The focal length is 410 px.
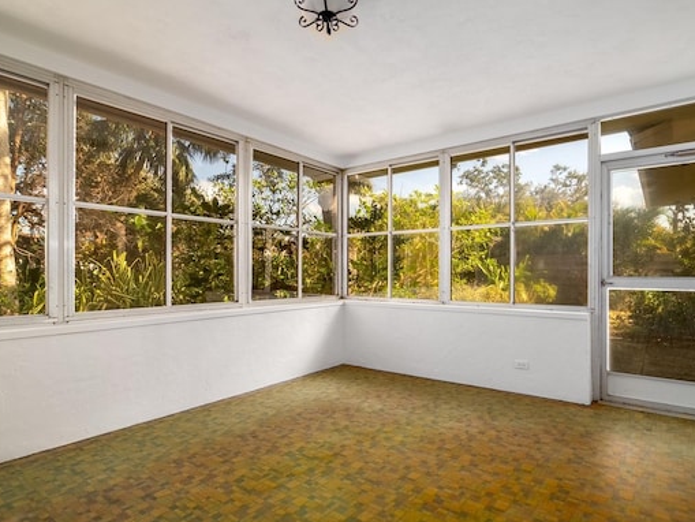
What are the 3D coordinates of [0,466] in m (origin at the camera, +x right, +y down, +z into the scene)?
(-2.40, 1.43, 2.85)

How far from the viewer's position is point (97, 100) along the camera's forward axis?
141 inches

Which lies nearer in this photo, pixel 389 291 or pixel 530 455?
pixel 530 455

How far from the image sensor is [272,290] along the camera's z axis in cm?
519

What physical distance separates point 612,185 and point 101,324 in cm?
502

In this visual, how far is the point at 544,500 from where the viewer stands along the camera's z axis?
2.39 m

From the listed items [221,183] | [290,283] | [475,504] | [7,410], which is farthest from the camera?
[290,283]

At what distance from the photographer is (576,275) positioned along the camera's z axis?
4.40 meters

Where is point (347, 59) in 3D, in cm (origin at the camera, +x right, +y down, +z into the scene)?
(0, -164, 337)

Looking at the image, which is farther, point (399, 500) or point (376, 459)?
point (376, 459)

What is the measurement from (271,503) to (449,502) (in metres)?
1.04

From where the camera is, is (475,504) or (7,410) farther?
(7,410)

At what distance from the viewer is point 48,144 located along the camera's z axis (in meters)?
3.28

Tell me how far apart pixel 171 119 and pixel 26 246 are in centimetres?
176

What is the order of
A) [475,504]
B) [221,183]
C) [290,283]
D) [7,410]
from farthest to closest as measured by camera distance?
[290,283] > [221,183] > [7,410] > [475,504]

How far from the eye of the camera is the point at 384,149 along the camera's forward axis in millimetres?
5819

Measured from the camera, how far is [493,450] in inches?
122

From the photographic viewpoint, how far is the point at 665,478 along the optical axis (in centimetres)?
265

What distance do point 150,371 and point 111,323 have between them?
0.58m

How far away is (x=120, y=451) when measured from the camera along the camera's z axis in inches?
122

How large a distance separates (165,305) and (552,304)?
4.11 metres

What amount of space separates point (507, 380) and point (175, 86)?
460 centimetres

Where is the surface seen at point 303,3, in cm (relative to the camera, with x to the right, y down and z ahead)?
(-28, -164, 265)
